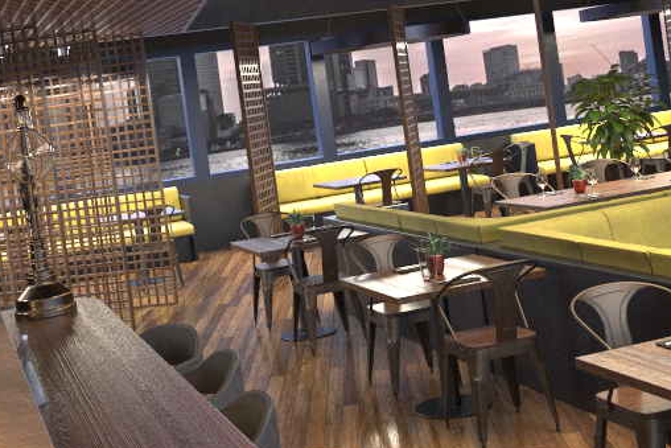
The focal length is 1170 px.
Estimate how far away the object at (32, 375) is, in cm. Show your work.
Opposite edges: (21, 336), (44, 406)
True span ≈ 21.4 cm
Apparent span = √((44 - 21)² + (406 - 336)²) = 74 px
Depth = focal length · true span / apparent span = 1170 · 21.4 / 74 = 338.4 cm
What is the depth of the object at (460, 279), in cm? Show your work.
Opposite edges: (438, 283), (482, 278)
True span ≈ 24.3 cm
Apparent span = √((482 - 438)² + (283 - 278)²) = 44 px
Depth = focal length · true span / apparent span = 1170 · 24.3 / 44 = 646.2 cm
